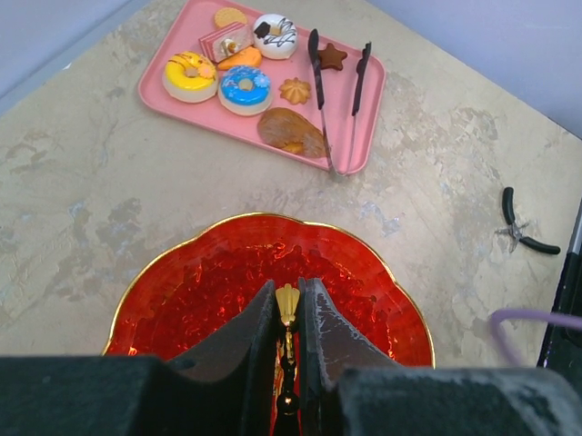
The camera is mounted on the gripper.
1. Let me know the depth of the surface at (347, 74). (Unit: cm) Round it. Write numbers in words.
fifty-eight centimetres
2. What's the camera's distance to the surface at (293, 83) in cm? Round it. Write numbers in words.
fifty-five centimetres
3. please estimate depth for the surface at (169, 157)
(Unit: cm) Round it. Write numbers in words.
forty-eight centimetres
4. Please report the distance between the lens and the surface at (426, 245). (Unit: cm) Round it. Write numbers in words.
fifty centimetres
